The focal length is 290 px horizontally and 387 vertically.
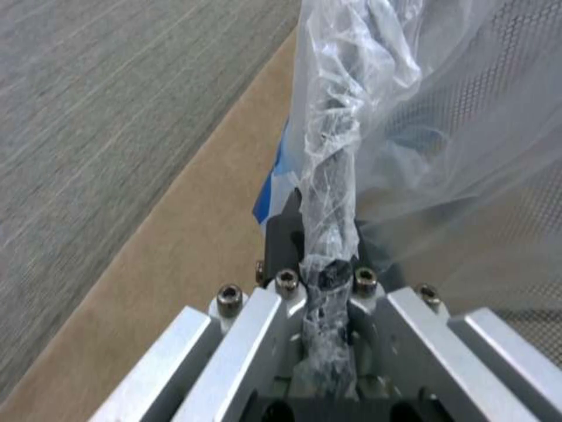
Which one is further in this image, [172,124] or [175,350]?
[172,124]

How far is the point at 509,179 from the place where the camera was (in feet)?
0.594

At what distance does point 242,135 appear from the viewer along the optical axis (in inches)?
24.30

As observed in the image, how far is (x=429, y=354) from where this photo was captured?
2.84 inches

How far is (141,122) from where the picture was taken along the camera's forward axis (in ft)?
1.930

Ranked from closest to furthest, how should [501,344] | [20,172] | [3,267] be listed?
[501,344], [3,267], [20,172]

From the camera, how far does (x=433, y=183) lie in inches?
8.13

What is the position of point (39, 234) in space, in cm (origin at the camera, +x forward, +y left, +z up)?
(45.7, 39.6, -2.6)

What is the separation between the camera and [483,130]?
18.2 cm

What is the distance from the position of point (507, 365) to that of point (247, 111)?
24.79 inches

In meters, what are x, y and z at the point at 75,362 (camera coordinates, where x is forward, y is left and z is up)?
(0.391, 0.288, -0.157)

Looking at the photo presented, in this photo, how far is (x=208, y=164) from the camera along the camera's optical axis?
57.0cm

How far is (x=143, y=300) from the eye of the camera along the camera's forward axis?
0.441 metres

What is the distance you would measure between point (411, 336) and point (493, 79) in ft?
0.510

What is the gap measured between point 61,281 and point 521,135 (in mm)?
566

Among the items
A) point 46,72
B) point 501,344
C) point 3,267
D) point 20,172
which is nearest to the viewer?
point 501,344

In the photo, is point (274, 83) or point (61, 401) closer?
point (61, 401)

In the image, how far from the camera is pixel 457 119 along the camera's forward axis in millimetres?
187

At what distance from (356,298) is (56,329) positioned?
478mm

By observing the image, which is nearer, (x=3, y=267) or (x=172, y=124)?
(x=3, y=267)

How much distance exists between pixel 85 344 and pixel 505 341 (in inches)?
19.19

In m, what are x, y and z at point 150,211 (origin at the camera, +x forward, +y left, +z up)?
(0.508, 0.236, 0.002)
